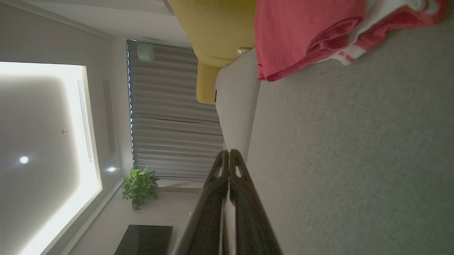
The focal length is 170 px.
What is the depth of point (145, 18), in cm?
176.7
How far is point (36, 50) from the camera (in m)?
1.82
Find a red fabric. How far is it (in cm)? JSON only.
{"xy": [303, 27], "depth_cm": 14.0}
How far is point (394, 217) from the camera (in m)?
0.11
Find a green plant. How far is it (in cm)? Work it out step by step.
Location: (139, 186)
Endpoints: (122, 187), (154, 190)
Apparent size = sqrt((154 - 122)**2 + (190 - 187)**2) = 32 px
Physical size ~ 60.4 cm
Distance from the camera = focal length * physical size / apparent size = 170 * 60.4 / 32 = 320.9 cm
